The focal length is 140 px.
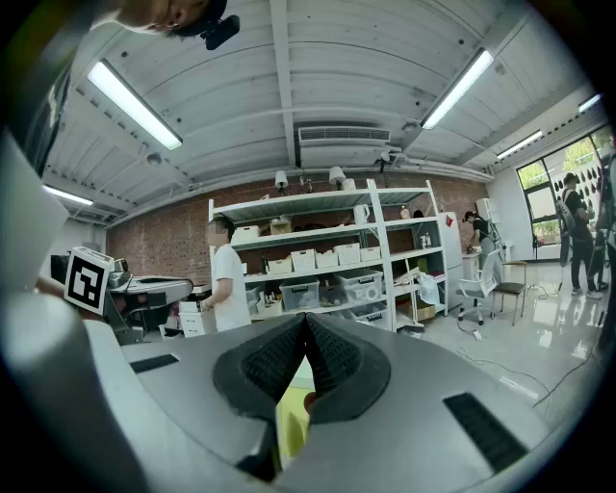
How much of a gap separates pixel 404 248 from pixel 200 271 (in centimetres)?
355.3

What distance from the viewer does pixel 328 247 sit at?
2213 millimetres

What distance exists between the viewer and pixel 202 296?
73.51 inches

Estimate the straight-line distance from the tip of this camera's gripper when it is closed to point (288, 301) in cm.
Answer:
151.8

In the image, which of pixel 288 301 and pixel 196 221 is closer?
pixel 288 301

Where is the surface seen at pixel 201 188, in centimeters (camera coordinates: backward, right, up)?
(-211.9, -186.2, 99.1)

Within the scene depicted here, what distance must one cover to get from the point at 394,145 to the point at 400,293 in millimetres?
2418

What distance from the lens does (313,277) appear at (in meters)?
1.854

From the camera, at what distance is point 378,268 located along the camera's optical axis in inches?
84.76

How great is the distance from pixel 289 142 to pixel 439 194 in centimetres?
314.7

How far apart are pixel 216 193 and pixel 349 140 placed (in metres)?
2.335

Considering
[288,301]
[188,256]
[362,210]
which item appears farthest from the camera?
[188,256]

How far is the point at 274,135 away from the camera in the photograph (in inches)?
69.66

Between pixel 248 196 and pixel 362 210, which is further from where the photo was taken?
pixel 248 196

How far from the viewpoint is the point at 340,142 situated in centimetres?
175.5

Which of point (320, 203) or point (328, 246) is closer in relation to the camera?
point (320, 203)

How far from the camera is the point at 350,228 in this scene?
158.8 centimetres

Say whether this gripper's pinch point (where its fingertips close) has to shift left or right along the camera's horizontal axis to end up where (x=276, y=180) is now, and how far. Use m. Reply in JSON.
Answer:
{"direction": "left", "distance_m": 0.379}

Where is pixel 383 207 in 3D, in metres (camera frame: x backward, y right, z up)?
(-2.272, 1.287, 0.635)

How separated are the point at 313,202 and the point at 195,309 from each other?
217.3 cm

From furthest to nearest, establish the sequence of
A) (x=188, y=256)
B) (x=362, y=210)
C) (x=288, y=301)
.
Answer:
(x=188, y=256) → (x=362, y=210) → (x=288, y=301)

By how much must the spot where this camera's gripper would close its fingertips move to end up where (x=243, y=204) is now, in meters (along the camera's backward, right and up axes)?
(-1.476, -0.751, 0.522)

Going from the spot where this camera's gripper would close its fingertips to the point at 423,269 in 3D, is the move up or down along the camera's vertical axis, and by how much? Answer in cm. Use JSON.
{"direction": "down", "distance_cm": 31.0}

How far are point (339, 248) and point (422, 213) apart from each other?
1.297 meters

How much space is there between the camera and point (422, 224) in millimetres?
1976

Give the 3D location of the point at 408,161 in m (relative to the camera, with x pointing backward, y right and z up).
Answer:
(-1.972, 1.705, 1.416)

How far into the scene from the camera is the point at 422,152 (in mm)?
2209
